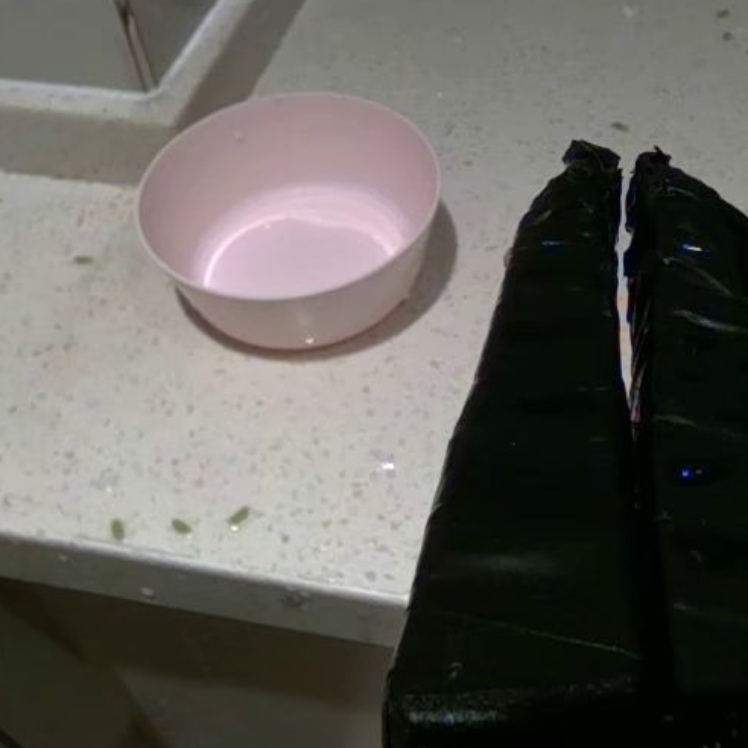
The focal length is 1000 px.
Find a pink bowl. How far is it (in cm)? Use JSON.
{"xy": [289, 195], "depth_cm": 44.1}
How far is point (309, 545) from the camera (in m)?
0.337
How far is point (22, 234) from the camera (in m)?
0.429
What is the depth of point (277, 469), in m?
0.356
